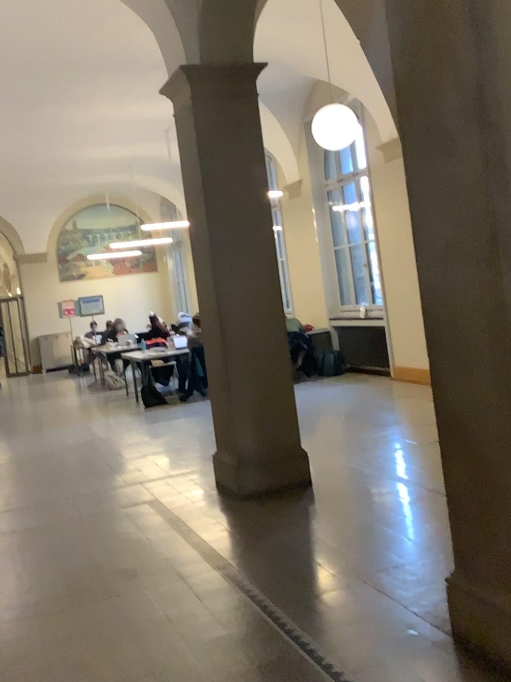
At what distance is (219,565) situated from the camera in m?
4.60

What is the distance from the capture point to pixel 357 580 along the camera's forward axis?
4204mm

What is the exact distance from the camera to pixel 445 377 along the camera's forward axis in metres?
3.29

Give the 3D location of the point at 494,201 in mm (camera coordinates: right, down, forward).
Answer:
(862, -502, 2919)

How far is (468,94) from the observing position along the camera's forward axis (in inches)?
115

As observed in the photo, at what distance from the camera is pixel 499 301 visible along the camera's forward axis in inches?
117

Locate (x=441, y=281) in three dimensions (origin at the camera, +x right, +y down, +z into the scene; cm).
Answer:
(73, -23, 322)

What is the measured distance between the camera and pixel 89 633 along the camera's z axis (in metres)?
3.92

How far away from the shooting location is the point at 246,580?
170 inches

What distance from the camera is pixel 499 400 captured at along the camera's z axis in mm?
3101

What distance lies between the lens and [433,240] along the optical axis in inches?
127

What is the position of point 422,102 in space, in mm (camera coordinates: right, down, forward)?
(661, -945, 3179)
